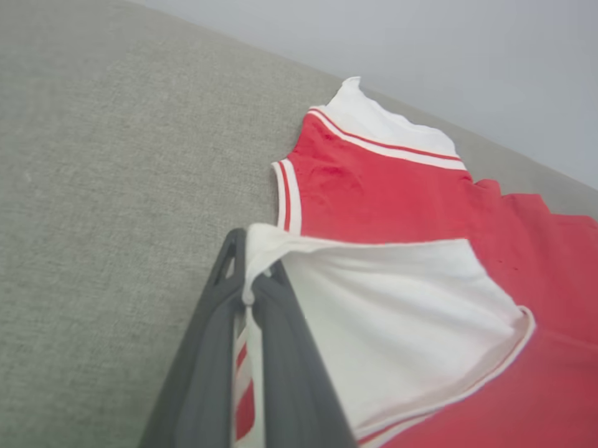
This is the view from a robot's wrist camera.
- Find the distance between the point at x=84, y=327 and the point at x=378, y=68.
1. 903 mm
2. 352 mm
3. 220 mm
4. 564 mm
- 4
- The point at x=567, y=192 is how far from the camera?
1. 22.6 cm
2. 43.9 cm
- 2
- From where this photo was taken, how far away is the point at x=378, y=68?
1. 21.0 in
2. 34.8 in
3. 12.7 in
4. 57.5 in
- 1
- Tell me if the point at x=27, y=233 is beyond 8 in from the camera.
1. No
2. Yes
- 1
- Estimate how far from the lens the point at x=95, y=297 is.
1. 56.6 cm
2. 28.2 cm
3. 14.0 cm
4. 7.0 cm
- 3
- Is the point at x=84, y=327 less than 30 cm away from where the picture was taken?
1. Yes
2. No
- 1
